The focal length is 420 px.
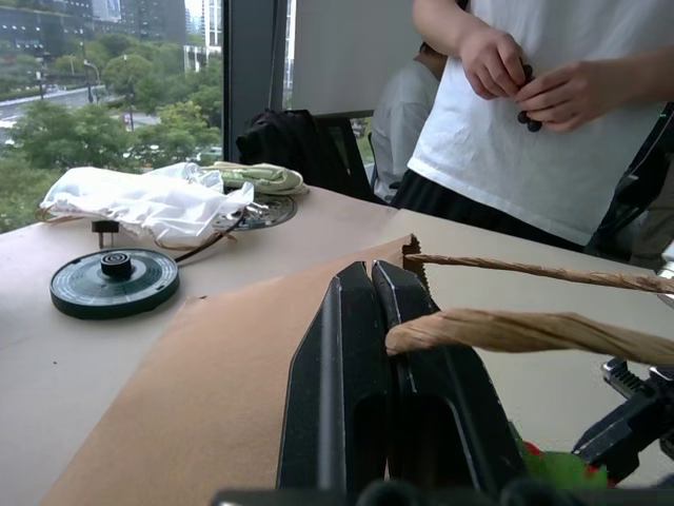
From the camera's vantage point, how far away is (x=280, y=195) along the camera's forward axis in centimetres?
71.0

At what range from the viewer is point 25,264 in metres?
0.43

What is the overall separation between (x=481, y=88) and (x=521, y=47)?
0.237 feet

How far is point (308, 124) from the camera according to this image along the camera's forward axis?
0.98 m

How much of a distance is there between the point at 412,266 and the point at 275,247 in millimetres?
429

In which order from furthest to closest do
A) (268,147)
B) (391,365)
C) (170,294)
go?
(268,147) → (170,294) → (391,365)

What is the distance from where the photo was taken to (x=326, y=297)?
7.9 centimetres

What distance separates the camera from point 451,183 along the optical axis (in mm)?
759

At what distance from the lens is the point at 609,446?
18.1cm

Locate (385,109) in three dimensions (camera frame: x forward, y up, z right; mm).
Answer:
(1009, 365, 125)

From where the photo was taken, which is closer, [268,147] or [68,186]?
[68,186]

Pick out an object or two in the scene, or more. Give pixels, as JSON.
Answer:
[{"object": "cord handle", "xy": [526, 328]}, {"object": "bag", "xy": [210, 391]}]

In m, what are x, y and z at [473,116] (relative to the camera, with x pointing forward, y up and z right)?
(0.705, 0.243, 0.238)

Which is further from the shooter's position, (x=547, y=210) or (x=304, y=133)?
(x=304, y=133)

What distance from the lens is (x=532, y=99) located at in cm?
56.1

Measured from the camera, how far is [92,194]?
52.1 cm

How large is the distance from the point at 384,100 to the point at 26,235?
0.82m

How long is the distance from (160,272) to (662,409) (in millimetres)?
410
